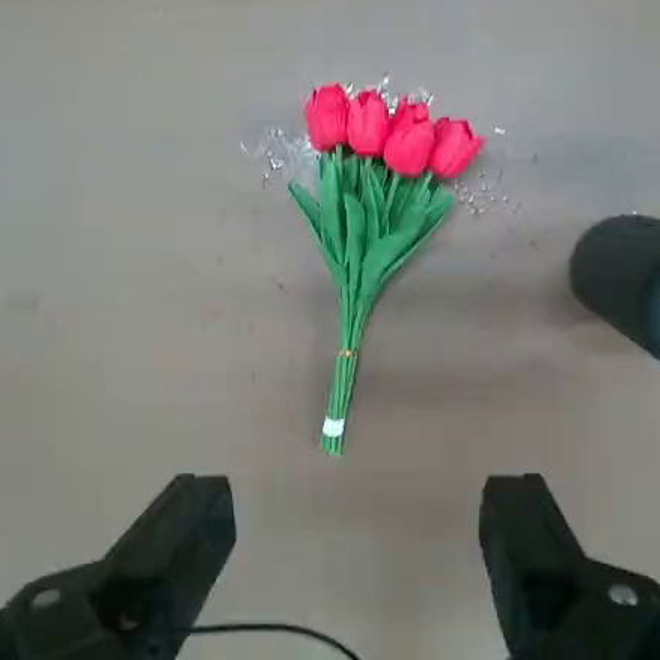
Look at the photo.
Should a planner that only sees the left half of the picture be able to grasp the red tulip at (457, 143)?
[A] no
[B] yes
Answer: A
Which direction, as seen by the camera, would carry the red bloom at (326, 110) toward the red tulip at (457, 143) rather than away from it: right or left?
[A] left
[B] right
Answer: B
